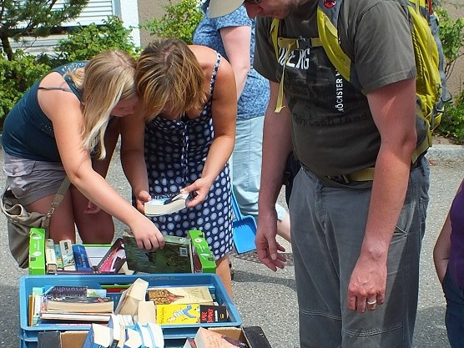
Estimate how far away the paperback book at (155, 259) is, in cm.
358.2
